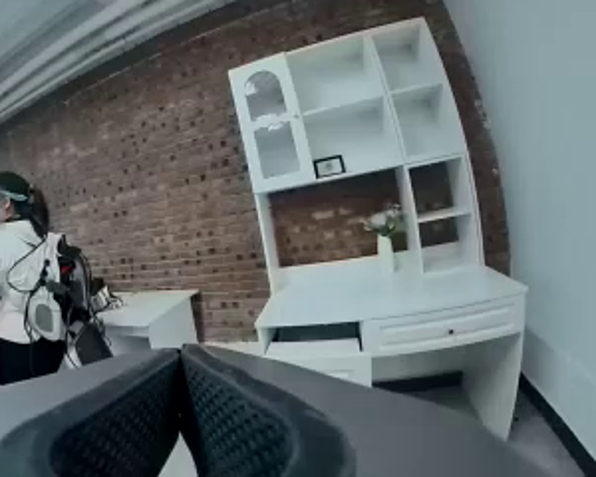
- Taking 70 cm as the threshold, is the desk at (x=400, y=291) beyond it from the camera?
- Yes.
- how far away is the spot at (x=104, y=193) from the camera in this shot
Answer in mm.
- 1805 mm.
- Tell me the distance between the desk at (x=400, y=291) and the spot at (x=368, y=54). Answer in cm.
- 107.1 cm.
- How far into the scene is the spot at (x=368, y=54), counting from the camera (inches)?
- 53.2 in.
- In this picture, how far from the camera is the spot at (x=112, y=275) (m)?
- 1.885 m.
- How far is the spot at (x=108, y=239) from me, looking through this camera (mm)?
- 1851 mm.
